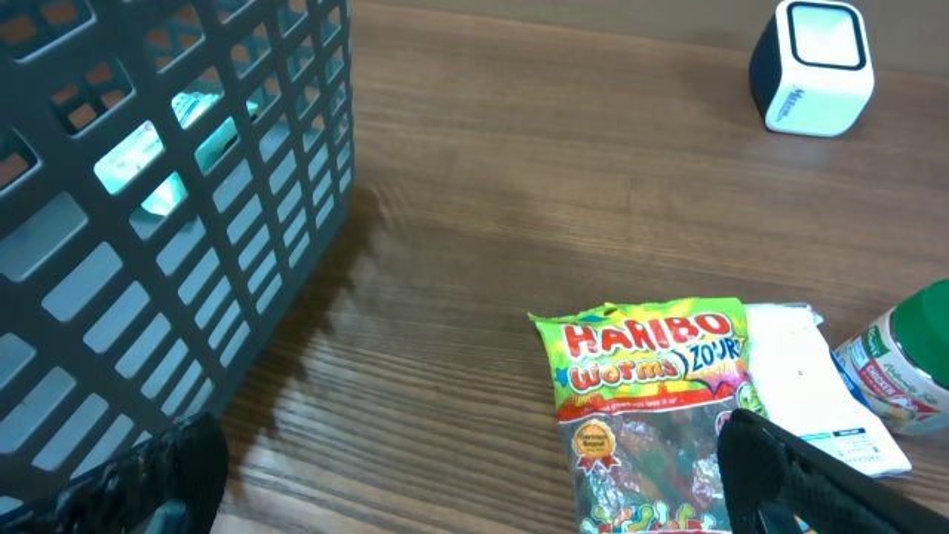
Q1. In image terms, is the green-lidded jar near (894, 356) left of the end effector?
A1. nope

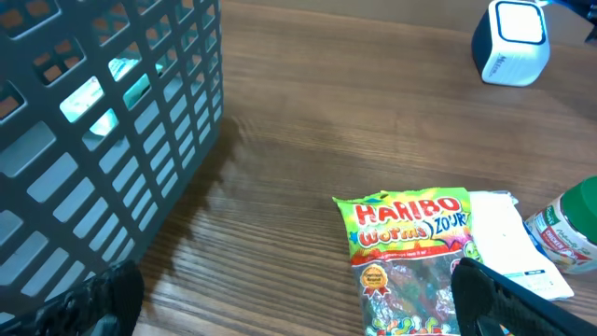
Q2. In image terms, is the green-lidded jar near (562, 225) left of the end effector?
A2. nope

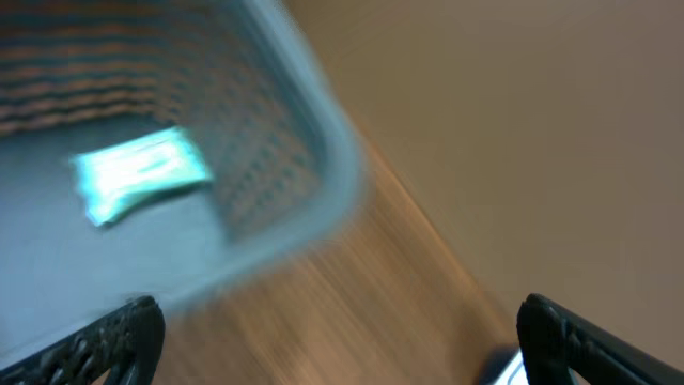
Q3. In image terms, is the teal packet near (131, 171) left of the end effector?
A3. yep

